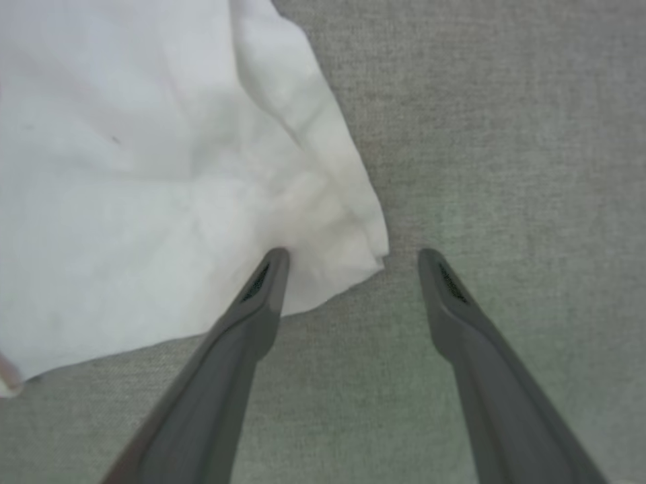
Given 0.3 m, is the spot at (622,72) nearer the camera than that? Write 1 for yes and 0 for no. 1
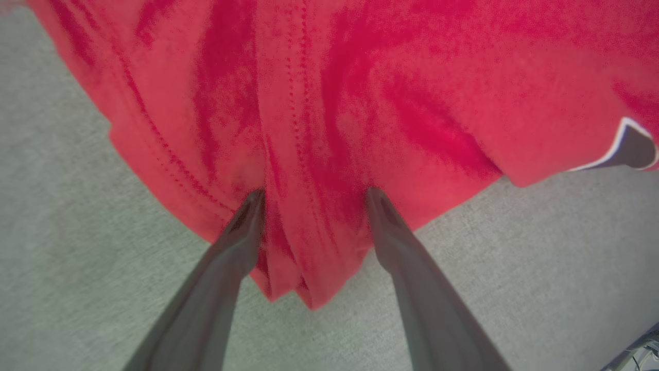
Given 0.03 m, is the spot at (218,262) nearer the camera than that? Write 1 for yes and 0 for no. 0
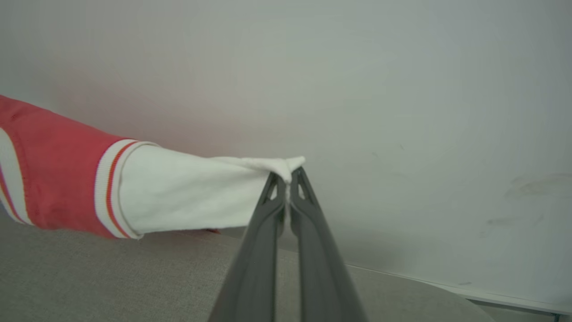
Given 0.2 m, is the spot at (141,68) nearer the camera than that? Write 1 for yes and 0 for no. 0
